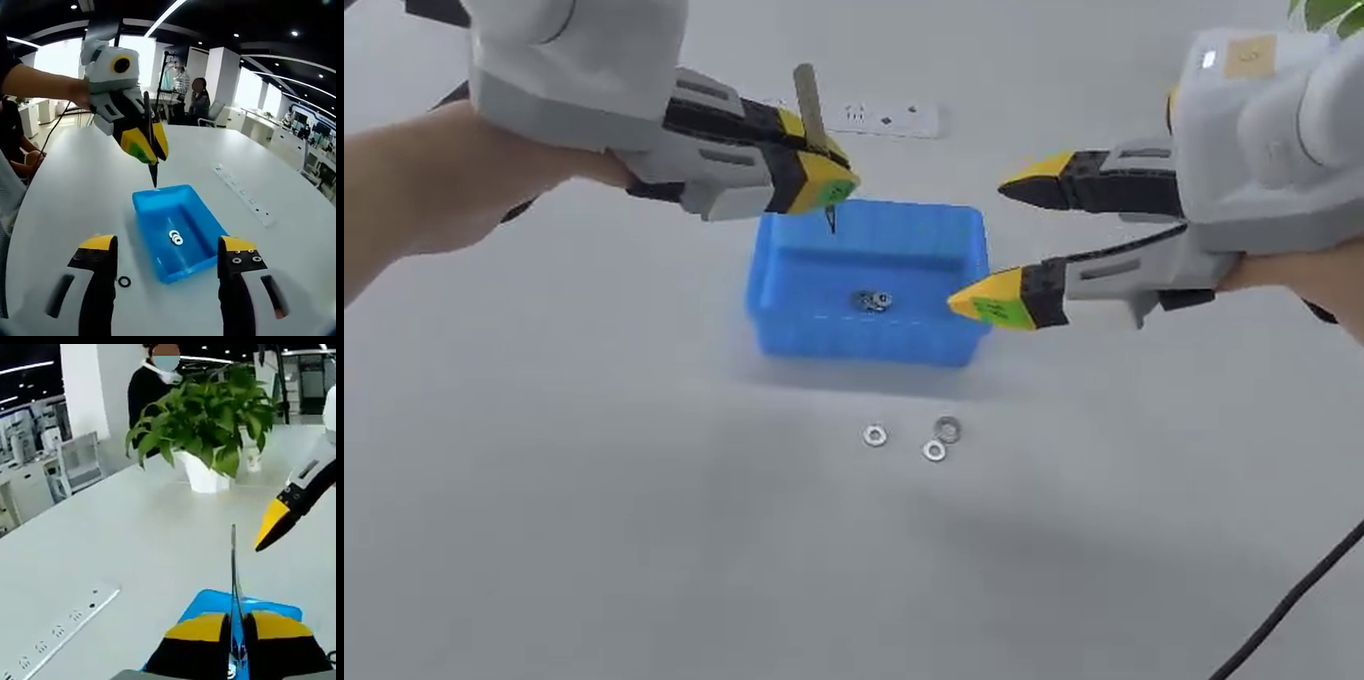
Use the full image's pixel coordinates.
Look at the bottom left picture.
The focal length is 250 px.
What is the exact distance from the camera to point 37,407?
4829 mm

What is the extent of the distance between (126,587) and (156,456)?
95.5 cm

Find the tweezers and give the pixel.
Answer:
(233, 573)

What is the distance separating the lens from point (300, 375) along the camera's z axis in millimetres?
4508

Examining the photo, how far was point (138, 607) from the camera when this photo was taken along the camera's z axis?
355mm

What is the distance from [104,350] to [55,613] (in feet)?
10.38

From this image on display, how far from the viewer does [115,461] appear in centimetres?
303.7

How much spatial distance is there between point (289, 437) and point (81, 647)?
1259 mm

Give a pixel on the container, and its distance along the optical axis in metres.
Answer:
[206, 603], 0.281 metres

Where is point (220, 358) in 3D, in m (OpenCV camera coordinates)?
(1.054, -3.641, 5.039)

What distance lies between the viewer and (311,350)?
409.4cm

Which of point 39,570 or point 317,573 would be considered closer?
point 317,573

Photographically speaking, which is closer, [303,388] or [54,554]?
[54,554]

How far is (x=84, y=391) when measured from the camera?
2.96m

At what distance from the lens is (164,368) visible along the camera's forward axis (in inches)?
51.41

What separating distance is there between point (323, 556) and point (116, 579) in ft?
1.17

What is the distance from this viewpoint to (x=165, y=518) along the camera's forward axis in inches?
23.56

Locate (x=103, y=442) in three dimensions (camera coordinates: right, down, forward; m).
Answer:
(-0.822, -0.816, 2.899)

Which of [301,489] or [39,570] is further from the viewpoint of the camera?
[39,570]
